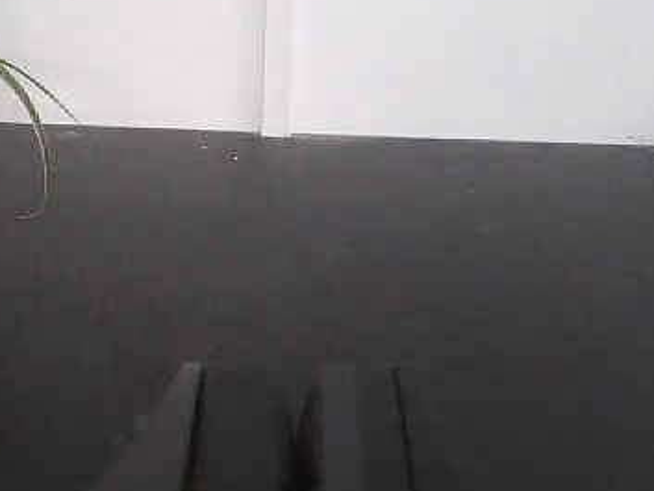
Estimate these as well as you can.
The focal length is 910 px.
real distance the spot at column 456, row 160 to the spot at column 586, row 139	16.4cm
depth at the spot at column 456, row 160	84.1cm
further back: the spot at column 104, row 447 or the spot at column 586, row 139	the spot at column 586, row 139
